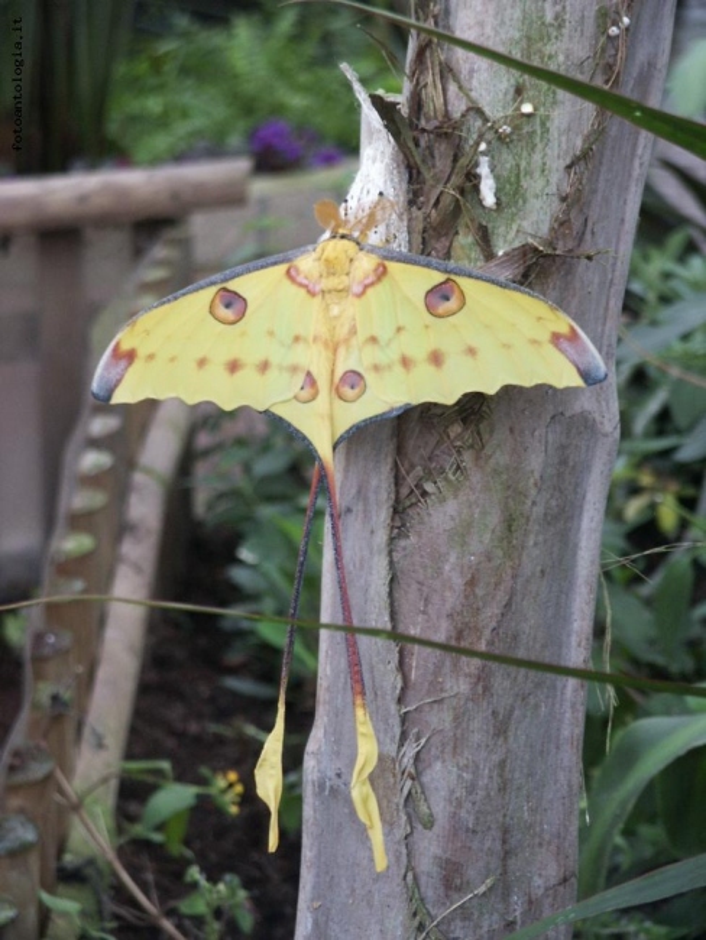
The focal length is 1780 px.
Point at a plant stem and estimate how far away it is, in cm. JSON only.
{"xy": [115, 859], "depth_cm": 95.5}
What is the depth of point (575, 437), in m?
0.76
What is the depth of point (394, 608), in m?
0.76
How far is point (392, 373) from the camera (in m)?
0.72
